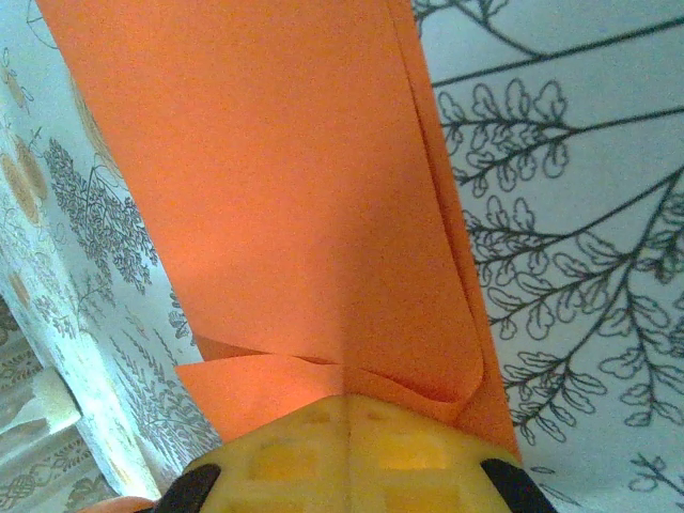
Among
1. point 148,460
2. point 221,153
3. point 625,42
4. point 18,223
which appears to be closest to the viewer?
point 625,42

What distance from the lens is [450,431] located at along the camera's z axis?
72 millimetres

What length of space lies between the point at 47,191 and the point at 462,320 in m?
0.200

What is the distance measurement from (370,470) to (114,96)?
111mm

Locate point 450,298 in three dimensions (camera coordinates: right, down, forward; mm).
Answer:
(16, 7, 65)

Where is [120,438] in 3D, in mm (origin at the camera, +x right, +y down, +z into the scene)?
(-180, 146, 331)

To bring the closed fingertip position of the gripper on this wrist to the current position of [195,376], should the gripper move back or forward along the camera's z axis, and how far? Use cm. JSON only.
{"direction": "forward", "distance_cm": 5.4}

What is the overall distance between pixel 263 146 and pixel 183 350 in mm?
100

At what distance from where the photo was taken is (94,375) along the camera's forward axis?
0.962 feet

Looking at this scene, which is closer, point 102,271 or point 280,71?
point 280,71

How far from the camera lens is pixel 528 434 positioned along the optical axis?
65mm

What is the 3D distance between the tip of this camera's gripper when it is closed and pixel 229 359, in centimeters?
4.9

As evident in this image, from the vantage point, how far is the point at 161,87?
0.095 m

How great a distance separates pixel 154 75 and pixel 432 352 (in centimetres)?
8.6

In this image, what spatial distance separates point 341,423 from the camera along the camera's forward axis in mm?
76

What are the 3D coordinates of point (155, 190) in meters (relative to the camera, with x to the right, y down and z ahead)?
(-0.053, -0.018, 0.116)

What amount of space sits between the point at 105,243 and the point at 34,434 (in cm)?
36.8

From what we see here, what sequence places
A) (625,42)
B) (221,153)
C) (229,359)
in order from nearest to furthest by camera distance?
(625,42), (221,153), (229,359)

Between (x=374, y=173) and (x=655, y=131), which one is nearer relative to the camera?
(x=655, y=131)

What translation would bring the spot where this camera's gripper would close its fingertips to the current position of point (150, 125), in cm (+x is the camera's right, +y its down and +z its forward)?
(-5.1, -6.9, 1.2)

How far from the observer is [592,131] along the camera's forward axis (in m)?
0.044

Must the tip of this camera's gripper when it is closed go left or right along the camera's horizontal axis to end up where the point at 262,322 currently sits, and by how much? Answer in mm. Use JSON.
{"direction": "left", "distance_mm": 22}

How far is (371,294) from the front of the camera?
7.6 cm

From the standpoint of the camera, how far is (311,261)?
83 mm

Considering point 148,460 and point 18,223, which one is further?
point 148,460

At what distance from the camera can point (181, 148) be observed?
3.91 inches
